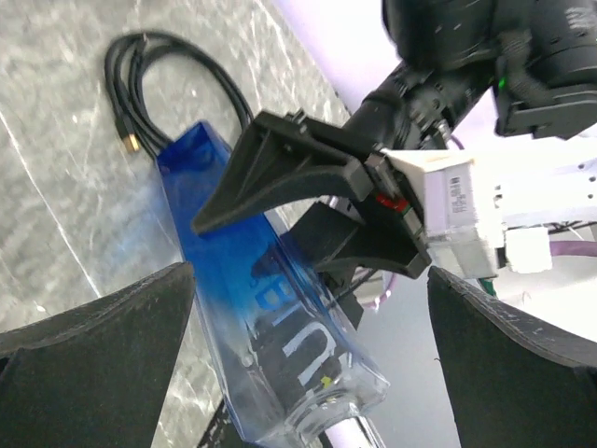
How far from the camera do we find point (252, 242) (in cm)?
23.5

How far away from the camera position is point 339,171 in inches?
7.43

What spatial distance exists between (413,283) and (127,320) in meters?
0.615

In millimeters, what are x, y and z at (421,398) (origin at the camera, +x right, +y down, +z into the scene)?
(184, 260, 586)

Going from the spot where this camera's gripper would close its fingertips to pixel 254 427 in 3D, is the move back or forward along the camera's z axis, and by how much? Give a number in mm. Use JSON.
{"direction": "forward", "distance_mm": 22}

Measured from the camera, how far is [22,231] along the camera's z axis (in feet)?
0.959

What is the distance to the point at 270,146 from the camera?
24.0cm

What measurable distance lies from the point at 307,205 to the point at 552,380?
45.6 cm

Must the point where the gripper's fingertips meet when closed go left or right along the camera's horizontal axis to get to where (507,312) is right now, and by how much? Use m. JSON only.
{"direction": "right", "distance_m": 0.046}

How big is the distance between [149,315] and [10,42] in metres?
0.319

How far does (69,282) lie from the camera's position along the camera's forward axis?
30.3 cm

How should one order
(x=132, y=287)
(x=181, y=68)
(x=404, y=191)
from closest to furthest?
(x=132, y=287)
(x=404, y=191)
(x=181, y=68)

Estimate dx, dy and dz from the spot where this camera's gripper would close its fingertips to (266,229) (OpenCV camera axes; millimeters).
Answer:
(-23, -15, 88)

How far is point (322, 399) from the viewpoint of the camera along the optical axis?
6.51 inches

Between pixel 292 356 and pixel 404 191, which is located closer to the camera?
pixel 292 356

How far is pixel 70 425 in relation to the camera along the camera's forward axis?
8.2 cm

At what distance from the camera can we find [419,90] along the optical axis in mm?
236

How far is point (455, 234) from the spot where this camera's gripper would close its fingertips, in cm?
6.3

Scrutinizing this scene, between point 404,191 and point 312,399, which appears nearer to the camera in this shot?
point 312,399

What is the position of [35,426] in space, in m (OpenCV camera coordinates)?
(-0.046, 0.035, 0.073)

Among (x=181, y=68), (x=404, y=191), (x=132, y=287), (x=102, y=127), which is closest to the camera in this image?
(x=132, y=287)

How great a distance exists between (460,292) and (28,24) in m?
0.389

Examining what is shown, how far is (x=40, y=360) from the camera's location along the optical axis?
7.3 cm

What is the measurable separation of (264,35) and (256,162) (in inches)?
15.58

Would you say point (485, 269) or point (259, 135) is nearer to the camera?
point (485, 269)

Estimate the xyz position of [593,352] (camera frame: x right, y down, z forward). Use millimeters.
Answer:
(54, 24, 70)

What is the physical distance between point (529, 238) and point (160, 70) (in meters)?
0.378
